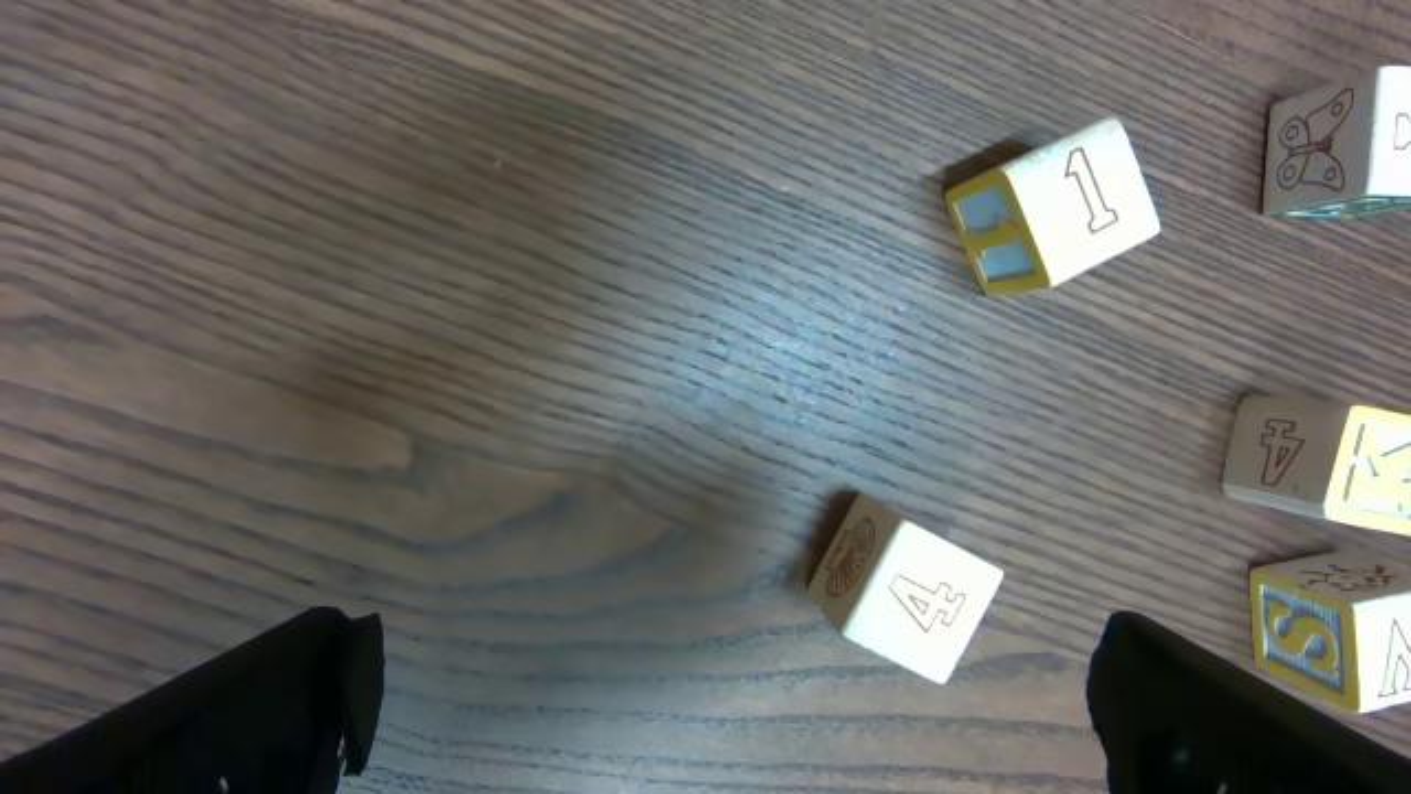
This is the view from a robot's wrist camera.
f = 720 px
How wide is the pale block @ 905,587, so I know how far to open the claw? 3.8cm
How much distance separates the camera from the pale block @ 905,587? 16.2cm
